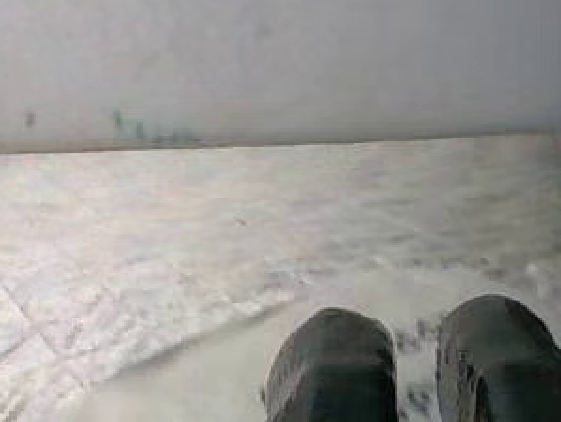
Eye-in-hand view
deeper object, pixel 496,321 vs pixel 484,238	pixel 484,238
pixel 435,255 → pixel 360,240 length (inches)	4.4
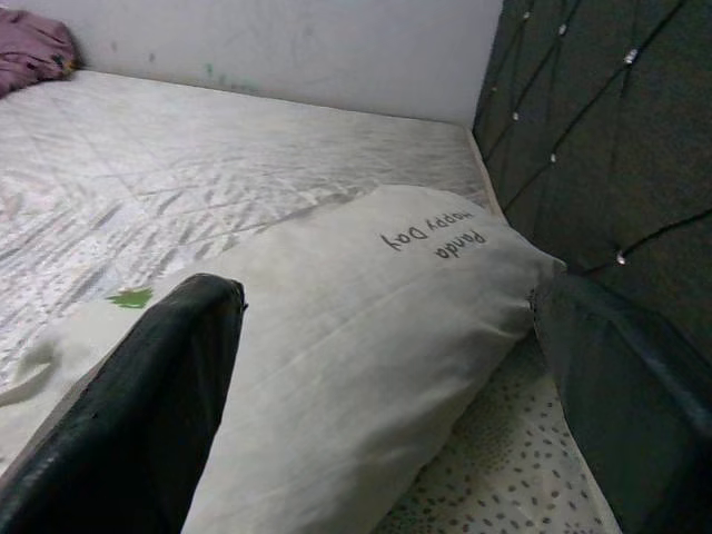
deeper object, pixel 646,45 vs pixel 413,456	pixel 646,45
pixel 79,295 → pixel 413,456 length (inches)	19.5
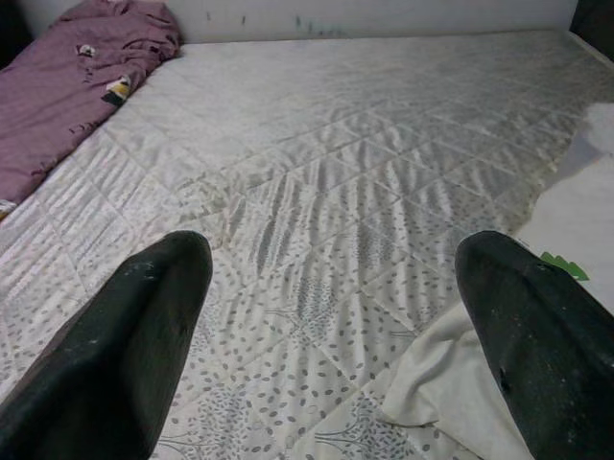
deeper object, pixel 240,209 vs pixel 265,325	pixel 240,209
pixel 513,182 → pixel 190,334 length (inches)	27.2
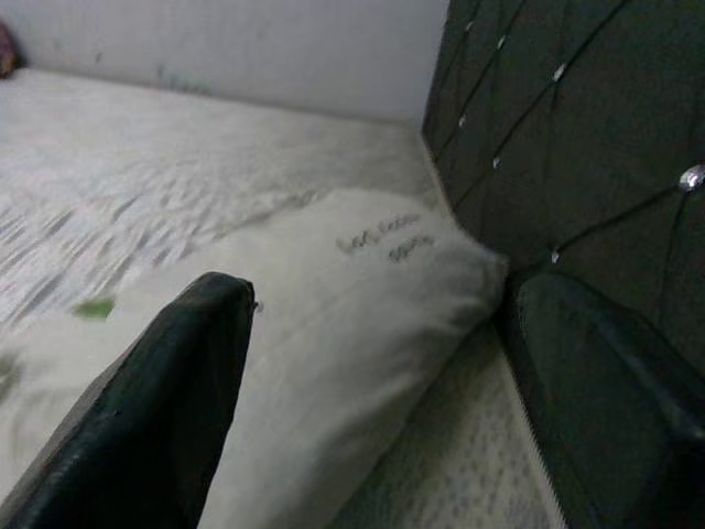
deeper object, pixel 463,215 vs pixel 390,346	pixel 463,215
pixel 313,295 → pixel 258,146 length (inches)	31.7
